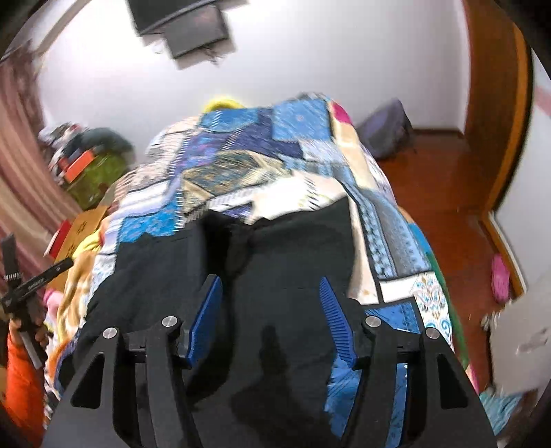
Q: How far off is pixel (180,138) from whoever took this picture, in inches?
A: 26.2 inches.
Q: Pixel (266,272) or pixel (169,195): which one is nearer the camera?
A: Pixel (266,272).
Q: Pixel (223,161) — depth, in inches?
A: 17.1 inches.
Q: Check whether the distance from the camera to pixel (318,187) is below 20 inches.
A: Yes.
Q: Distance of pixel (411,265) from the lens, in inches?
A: 8.6 inches.
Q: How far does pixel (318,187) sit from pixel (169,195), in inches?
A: 14.6 inches.
